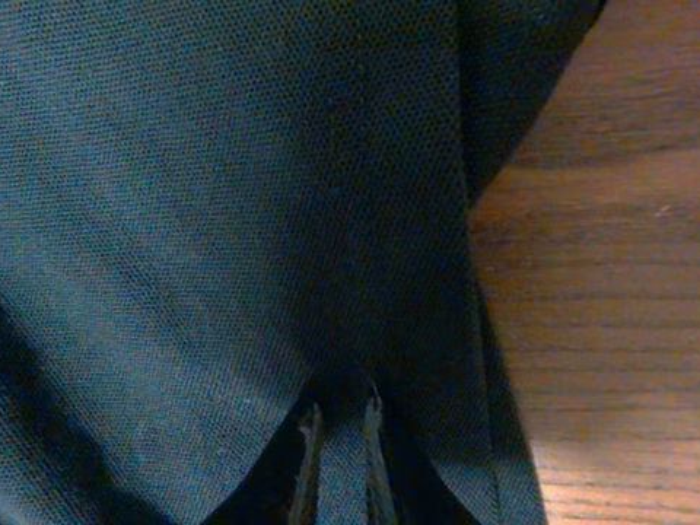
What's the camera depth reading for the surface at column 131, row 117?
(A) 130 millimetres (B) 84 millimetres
(B)
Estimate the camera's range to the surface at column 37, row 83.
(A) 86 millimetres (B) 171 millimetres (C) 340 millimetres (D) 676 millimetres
(A)
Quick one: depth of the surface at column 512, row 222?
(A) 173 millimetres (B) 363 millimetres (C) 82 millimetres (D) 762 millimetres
(C)
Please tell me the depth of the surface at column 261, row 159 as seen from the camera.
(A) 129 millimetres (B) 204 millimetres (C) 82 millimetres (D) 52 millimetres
(C)
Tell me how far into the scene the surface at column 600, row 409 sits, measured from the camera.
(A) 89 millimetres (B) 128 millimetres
(A)
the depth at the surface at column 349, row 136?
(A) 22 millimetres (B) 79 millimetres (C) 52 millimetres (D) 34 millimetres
(B)
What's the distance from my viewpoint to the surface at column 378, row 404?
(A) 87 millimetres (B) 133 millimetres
(A)
